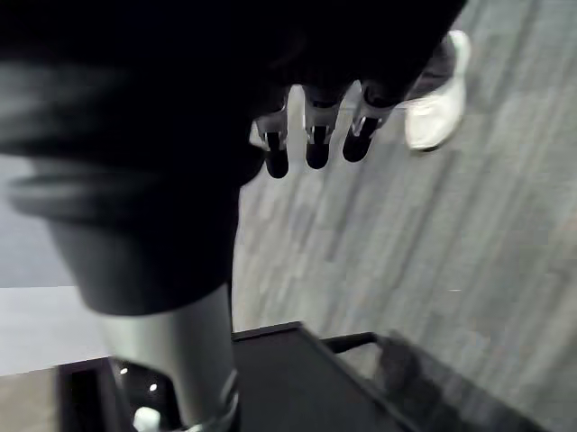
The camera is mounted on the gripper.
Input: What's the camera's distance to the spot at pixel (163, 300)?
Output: 6.5 cm
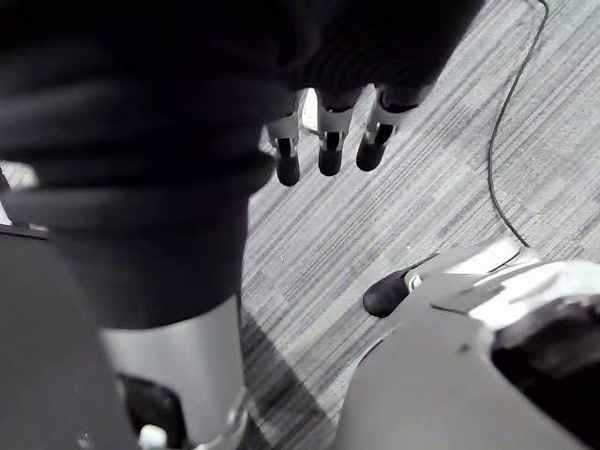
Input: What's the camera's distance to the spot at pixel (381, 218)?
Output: 60.8 cm
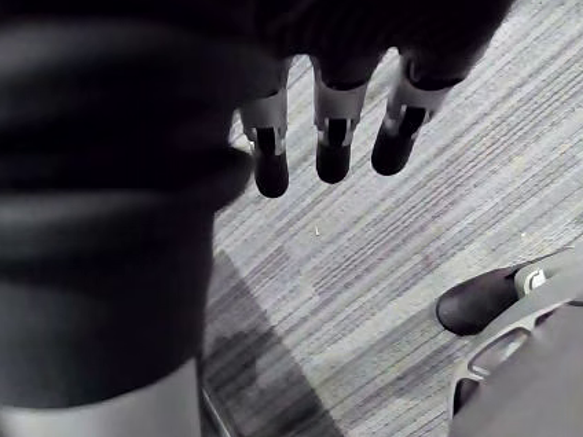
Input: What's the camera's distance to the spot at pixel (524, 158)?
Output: 56.9 cm
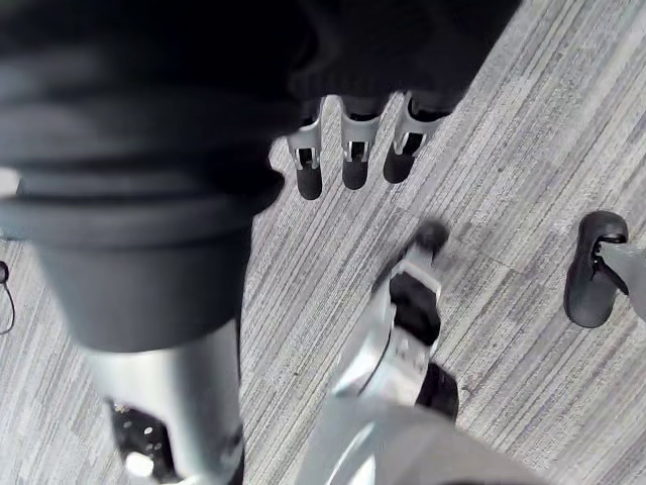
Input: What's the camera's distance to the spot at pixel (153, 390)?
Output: 6.5 cm
